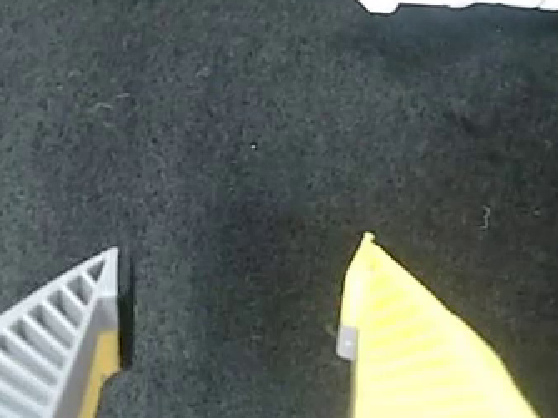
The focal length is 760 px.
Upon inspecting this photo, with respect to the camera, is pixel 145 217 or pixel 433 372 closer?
pixel 433 372

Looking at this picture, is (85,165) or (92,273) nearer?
(92,273)

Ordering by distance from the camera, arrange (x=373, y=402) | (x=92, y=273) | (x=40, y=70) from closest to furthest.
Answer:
1. (x=373, y=402)
2. (x=92, y=273)
3. (x=40, y=70)

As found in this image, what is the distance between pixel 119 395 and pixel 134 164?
0.05 meters

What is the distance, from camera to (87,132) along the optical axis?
15.0 centimetres

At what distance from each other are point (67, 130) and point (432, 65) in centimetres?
7.4

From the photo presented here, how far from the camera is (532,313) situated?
6.22 inches

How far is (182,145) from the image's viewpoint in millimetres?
152

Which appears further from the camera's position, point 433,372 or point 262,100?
point 262,100

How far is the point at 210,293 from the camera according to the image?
0.504 feet

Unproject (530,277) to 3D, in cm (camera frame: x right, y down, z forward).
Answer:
(4.8, 1.3, 15.8)

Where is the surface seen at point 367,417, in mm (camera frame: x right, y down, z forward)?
(10, 25, 95)

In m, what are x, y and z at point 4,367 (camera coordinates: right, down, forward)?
(-0.035, 0.021, 0.096)

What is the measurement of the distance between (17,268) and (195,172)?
0.137ft

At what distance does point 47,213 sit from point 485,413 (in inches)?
3.67

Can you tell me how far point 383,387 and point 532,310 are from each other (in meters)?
0.07

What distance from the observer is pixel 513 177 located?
0.514 ft

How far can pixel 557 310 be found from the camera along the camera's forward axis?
0.16m

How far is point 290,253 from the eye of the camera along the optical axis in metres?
0.15

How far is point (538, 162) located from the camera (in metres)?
0.16

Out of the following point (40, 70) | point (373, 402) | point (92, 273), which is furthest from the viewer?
point (40, 70)

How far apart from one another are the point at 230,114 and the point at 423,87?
38 mm

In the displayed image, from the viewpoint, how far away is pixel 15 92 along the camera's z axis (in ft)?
0.49
